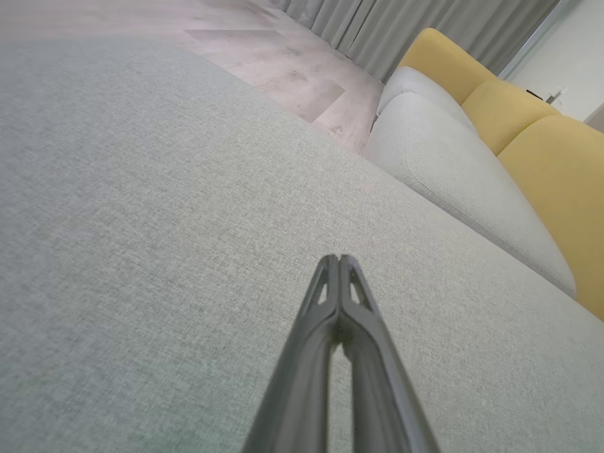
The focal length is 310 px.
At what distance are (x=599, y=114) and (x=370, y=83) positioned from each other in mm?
1918

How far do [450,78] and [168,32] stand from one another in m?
2.050

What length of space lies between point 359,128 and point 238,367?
178.6cm

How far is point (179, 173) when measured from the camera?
0.717ft

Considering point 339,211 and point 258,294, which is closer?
point 258,294

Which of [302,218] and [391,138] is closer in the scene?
[302,218]

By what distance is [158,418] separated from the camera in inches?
4.91

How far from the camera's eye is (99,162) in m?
0.198

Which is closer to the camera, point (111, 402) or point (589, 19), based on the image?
point (111, 402)

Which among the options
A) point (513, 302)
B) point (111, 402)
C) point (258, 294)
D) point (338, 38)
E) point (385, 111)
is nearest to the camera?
point (111, 402)

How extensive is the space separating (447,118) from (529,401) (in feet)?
4.130

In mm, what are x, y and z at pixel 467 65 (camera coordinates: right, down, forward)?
(1296, -1269, 2310)

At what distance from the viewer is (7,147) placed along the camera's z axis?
17.9cm

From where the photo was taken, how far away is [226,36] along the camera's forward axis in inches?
68.32

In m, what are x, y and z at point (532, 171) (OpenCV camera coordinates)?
(0.921, -0.224, 1.137)

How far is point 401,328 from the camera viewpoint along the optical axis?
0.672ft

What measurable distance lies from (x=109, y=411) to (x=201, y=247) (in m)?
0.088

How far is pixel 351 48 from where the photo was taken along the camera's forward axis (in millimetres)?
3239

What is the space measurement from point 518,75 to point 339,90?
174.2 centimetres

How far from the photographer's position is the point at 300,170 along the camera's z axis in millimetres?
292

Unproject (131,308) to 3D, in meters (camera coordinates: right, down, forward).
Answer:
(-0.078, 0.038, 0.147)

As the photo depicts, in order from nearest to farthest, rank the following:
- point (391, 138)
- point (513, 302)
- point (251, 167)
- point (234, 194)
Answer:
1. point (234, 194)
2. point (251, 167)
3. point (513, 302)
4. point (391, 138)

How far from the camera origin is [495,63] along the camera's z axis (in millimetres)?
2929
